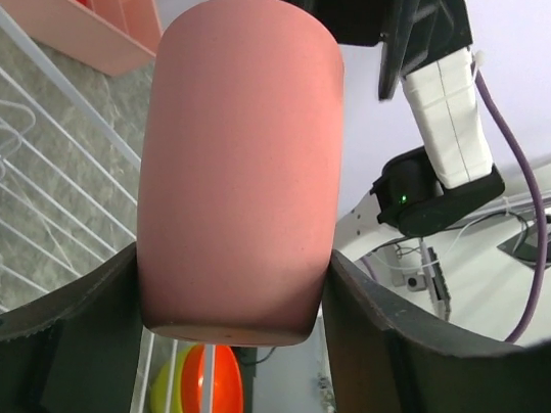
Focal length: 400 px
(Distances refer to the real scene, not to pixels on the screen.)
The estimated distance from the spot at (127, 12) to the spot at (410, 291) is 92.4 cm.
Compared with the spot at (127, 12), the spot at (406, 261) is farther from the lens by 48.3 cm.
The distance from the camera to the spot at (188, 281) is 10.6 cm.
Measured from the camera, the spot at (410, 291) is 108.1 cm away.
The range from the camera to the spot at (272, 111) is 11.4 cm.
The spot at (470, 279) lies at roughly 128.7 cm from the camera.
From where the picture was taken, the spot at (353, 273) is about 11.5 cm away.
